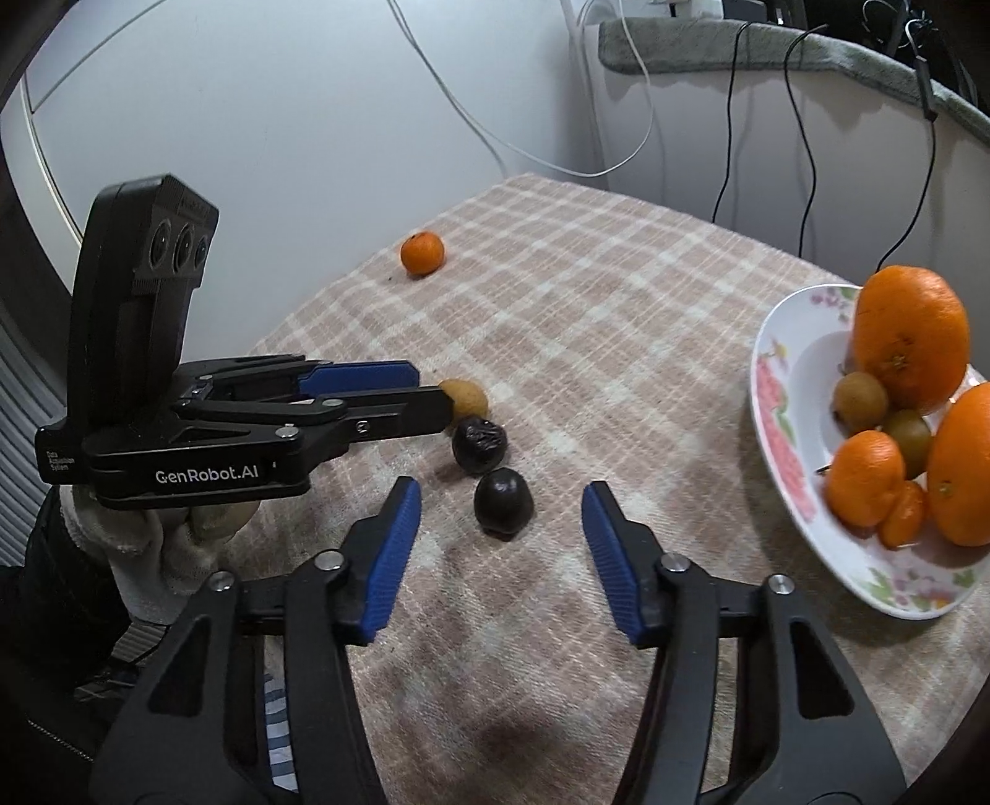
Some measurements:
est. distance the flowered plate located at x=780, y=434 to the smoother dark fruit located at x=503, y=500 ... 4.5 inches.
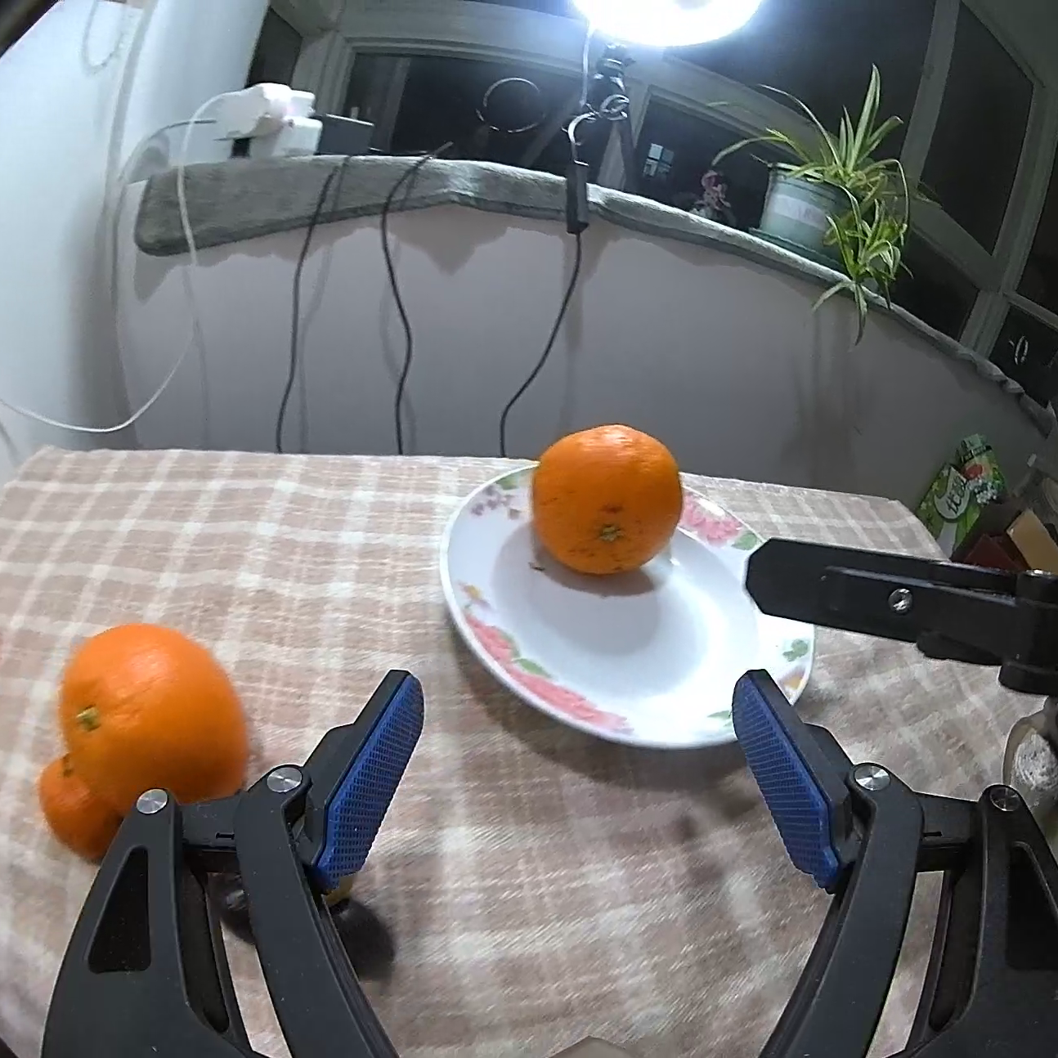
est. distance the large orange located at x=607, y=499 to the green box located at x=961, y=491 ... 31.5 inches.
